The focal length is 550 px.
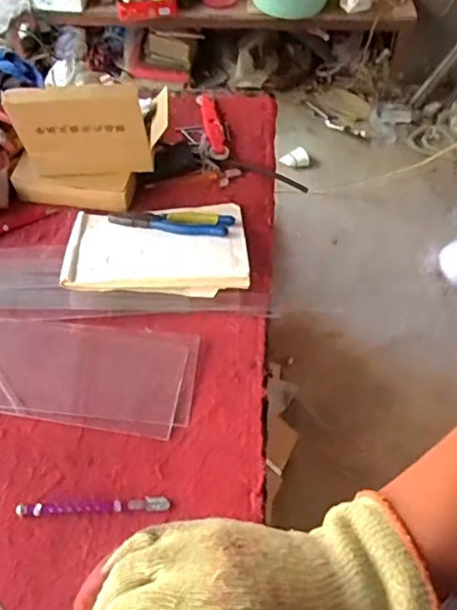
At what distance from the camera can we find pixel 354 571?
0.967 ft

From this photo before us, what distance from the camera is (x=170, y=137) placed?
3.298 feet

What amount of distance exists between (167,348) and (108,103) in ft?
1.148

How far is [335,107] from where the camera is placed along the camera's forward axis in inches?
91.86

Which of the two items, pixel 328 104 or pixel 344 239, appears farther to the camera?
pixel 328 104

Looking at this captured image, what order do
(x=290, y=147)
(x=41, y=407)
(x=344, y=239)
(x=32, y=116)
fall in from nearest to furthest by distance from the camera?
(x=41, y=407), (x=32, y=116), (x=344, y=239), (x=290, y=147)

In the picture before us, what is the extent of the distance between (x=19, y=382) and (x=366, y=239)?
1427mm

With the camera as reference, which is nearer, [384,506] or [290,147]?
[384,506]

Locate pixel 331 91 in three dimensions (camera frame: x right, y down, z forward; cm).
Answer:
(43.8, -91.0, 236.7)

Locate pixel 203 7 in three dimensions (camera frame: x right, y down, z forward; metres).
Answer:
(-0.099, -1.154, 2.145)

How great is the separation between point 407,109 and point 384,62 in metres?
0.261

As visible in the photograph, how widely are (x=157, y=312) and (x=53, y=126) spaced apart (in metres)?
0.303

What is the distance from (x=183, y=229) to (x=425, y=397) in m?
1.105

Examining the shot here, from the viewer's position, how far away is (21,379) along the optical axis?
2.345 ft

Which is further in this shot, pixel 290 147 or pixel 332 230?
pixel 290 147

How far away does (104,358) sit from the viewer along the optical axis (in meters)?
0.720

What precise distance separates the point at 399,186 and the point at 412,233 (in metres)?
0.240

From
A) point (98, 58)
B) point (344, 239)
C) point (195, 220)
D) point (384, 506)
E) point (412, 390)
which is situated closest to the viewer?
point (384, 506)

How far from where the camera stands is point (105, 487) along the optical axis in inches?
24.88

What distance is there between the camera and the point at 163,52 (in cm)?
239.4

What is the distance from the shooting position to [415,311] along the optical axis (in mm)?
1777

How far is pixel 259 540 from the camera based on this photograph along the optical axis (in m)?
0.301

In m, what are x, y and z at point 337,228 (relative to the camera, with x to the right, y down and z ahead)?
(0.373, -0.262, 1.907)
